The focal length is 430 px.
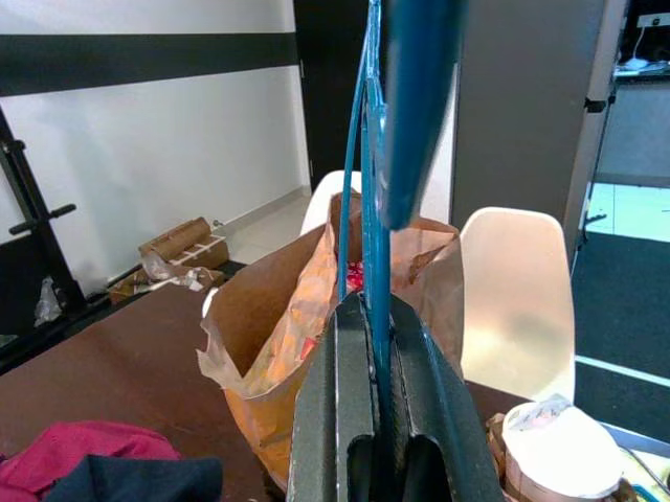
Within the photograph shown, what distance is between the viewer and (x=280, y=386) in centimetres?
23.9

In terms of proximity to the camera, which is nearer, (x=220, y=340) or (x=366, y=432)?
(x=366, y=432)

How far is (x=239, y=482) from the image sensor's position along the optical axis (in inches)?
17.30

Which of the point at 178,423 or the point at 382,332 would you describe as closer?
the point at 382,332

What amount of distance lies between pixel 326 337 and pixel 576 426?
334mm

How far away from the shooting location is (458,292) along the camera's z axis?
283 millimetres

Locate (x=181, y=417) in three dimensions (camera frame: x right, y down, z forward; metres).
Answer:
(-0.186, 0.213, 0.527)

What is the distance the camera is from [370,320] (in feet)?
0.285

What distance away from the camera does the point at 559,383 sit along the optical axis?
2.752 ft

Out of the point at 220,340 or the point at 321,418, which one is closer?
the point at 321,418

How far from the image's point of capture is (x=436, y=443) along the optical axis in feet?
0.210

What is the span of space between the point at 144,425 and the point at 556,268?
2.757 ft

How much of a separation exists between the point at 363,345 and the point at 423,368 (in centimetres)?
1.2

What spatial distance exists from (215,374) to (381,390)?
0.669 feet

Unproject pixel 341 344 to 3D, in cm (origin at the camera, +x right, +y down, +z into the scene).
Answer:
(0.2, 1.9, 8.2)

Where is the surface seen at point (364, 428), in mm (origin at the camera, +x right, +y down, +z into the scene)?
(5, 29, 67)

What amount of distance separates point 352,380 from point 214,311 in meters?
0.237

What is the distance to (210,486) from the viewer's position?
1.211 ft

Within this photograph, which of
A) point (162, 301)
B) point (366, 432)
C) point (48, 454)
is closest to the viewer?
point (366, 432)

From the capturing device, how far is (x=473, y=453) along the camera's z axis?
0.065m

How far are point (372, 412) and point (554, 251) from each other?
38.77 inches

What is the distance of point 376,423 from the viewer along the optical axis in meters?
0.069

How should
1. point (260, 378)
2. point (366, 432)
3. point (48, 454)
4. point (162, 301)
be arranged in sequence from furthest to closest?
point (162, 301) > point (48, 454) > point (260, 378) > point (366, 432)
